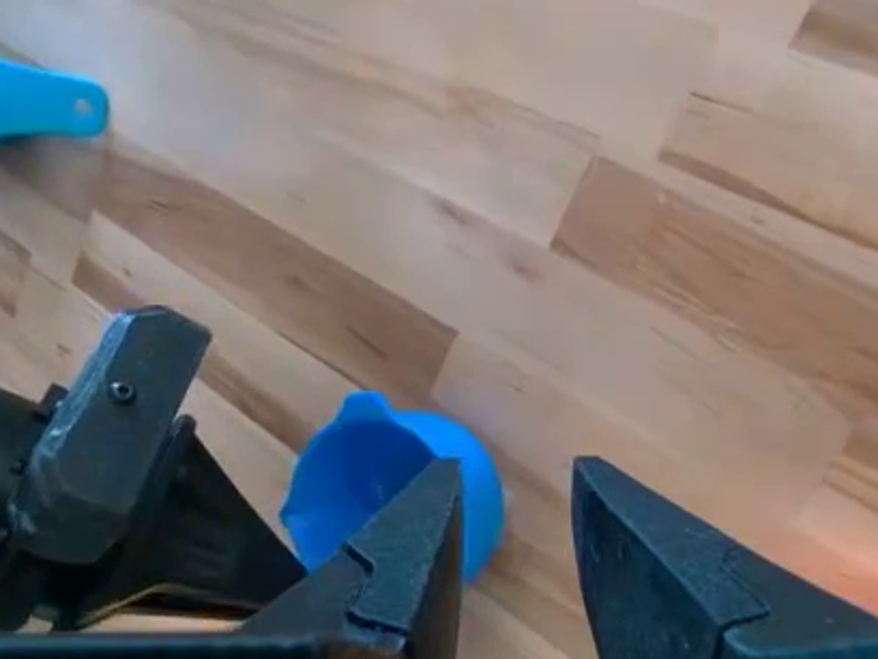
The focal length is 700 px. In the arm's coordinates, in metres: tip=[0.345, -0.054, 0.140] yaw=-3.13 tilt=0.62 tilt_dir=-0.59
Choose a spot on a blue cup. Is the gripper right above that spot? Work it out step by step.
Blue cup: pixel (370, 451)
Spot straight below the gripper: (708, 412)
Offset right in the image ≈ -0.106 m
Offset up in the image ≈ -0.015 m
Image right, in the arm's axes = (cos(yaw), sin(yaw)) = (cos(-3.13), sin(-3.13)) = (-1.000, -0.012)
Image up, in the arm's axes = (-sin(yaw), cos(yaw)) = (0.012, -1.000)
Move = offset right · image right + offset up · image up = -0.106 · (-1.000, -0.012) + (-0.015) · (0.012, -1.000) = (0.106, 0.016) m
Goal = tip + move = (0.345, -0.054) + (0.106, 0.016) = (0.451, -0.038) m
Length of the move = √(0.106² + 0.016²) = 0.107 m
Lined up (within 0.02 m)? 0.107 ≥ 0.02, so no
